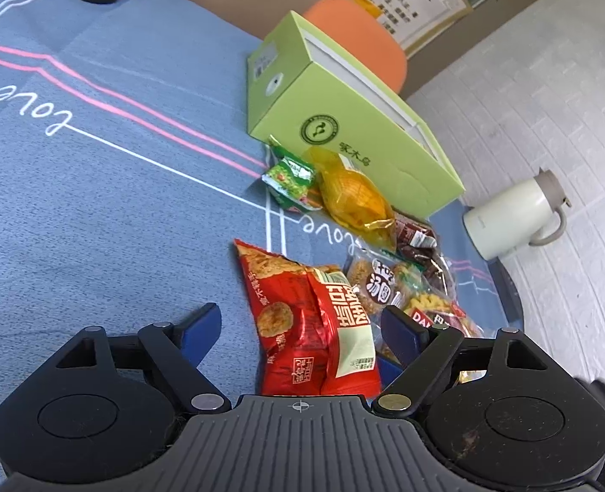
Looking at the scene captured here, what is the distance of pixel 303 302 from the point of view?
0.173 metres

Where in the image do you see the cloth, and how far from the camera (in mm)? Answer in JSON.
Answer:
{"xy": [85, 202], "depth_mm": 139}

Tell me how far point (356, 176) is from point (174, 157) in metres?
0.150

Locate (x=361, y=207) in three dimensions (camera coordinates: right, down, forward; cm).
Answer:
(5.4, -3.5, 28.7)

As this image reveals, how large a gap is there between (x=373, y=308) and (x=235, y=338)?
10.9cm

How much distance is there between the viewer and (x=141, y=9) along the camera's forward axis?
0.252 m

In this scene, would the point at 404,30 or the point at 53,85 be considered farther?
the point at 404,30

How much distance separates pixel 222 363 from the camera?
0.154m

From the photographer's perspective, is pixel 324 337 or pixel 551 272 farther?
pixel 551 272

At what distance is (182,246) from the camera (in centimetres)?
17.3

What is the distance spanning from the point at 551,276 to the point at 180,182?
2.626 ft

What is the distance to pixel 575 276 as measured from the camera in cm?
53.9

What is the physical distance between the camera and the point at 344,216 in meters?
0.291

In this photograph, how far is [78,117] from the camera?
154 millimetres

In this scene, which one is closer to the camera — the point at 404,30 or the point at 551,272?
the point at 551,272

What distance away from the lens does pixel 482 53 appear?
2.940 feet

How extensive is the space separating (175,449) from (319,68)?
25.3 centimetres

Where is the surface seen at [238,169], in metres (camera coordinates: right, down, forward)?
(-0.050, -0.059, 0.239)
